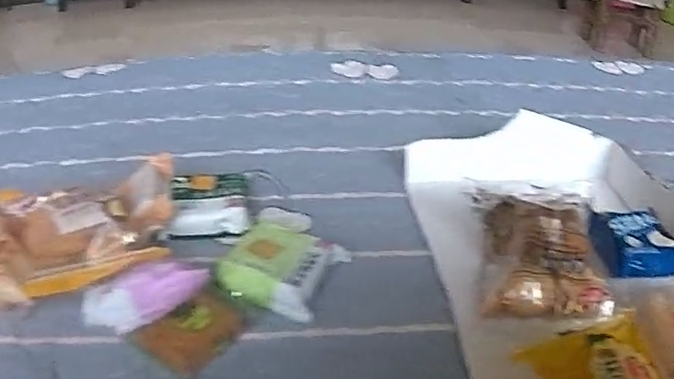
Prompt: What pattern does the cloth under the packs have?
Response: It has pale stripes running across it, with a row of pale shapes near the far edge.

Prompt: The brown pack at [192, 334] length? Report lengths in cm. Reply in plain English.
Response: The longest measurement of the brown pack at [192, 334] is around 4.8 centimeters.

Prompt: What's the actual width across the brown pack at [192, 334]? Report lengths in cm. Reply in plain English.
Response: The true width of the brown pack at [192, 334] is 3.2 centimeters.

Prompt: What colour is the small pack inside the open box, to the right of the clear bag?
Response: Blue with some white

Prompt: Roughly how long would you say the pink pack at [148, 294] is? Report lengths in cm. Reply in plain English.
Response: The estimated length of the pink pack at [148, 294] is 6.6 centimeters.

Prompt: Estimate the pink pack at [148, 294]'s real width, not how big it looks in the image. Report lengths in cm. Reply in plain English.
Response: The pink pack at [148, 294] is roughly 2.7 centimeters across.

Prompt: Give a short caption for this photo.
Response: Packaged foods on a cloth and in an open box

